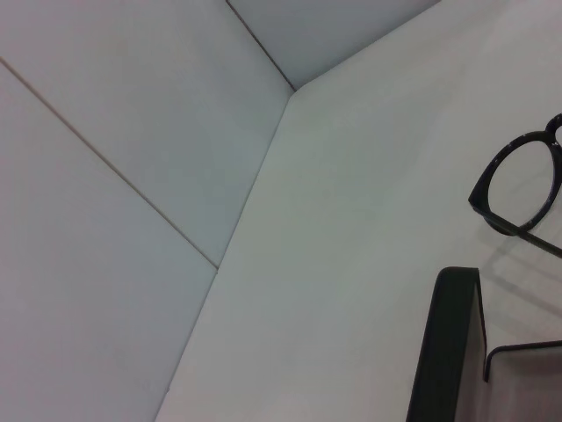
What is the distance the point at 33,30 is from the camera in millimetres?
480

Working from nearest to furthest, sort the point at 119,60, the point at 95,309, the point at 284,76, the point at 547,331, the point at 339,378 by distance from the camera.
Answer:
1. the point at 547,331
2. the point at 339,378
3. the point at 95,309
4. the point at 119,60
5. the point at 284,76

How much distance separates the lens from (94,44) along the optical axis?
53.3 cm

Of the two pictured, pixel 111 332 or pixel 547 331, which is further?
pixel 111 332

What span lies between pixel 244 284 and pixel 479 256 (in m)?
0.231

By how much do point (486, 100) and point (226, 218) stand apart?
0.955 feet

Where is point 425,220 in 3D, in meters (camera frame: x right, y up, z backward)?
(0.114, -0.004, -0.407)

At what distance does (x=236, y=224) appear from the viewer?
612 millimetres

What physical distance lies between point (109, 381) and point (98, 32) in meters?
0.342

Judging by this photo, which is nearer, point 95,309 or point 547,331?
point 547,331

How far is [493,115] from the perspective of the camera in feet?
1.477

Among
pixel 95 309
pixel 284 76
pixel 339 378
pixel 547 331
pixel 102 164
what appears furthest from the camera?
pixel 284 76

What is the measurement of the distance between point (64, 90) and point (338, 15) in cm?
43.0

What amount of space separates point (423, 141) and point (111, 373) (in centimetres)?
33.3

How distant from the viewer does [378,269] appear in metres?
0.401

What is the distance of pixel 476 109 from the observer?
18.67 inches

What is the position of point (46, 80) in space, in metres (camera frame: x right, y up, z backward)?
(-0.200, 0.117, -0.470)

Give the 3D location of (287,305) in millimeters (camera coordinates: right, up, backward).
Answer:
(10, -75, -441)

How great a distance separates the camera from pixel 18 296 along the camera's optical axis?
0.384 metres

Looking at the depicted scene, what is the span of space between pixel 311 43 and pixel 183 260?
429 mm

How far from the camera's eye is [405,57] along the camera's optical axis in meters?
0.662

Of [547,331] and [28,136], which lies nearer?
[547,331]

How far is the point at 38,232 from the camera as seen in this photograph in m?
0.413
